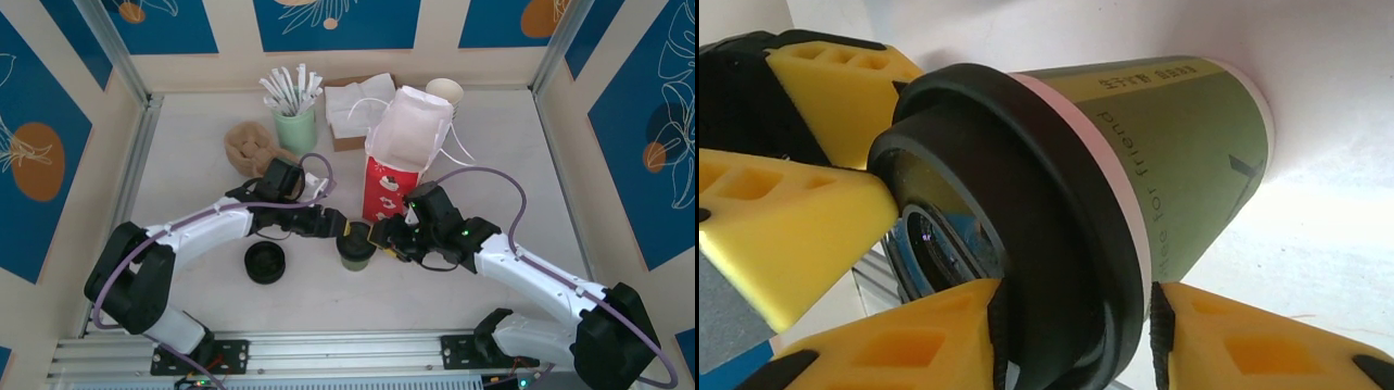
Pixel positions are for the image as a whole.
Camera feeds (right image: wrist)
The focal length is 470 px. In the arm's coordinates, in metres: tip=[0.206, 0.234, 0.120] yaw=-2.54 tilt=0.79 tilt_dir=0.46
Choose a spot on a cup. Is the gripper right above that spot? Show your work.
Cup: pixel (1187, 147)
Where the gripper would land: (1083, 303)
Error right in the picture ≈ -0.008 m, ignoring height (the point only appears right of the landing spot because of the viewpoint)
Error up in the picture ≈ 0.019 m
Picture right, in the arm's axes = (cos(yaw), sin(yaw)) = (cos(-2.54), sin(-2.54)) = (-0.824, -0.566)
Picture up, in the arm's axes = (-sin(yaw), cos(yaw)) = (0.566, -0.824)
Move = error right · picture right + error up · picture up = -0.008 · (-0.824, -0.566) + 0.019 · (0.566, -0.824) = (0.017, -0.011) m
Goal = tip + move = (0.206, 0.234) + (0.017, -0.011) = (0.223, 0.223) m
Distance to move = √(0.017² + (-0.011)²) = 0.02025 m
Lined up (within 0.02 m)? 0.02025 ≥ 0.02, so no
